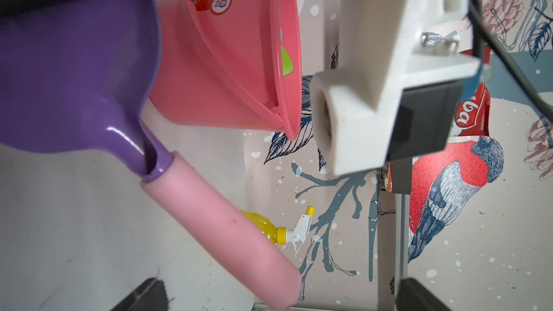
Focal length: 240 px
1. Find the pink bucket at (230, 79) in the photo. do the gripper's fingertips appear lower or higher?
Lower.
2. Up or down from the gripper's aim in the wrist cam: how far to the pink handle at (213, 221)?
23 millimeters up.
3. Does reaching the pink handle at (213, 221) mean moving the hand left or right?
Left.
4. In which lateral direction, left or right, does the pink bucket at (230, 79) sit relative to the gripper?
Left.
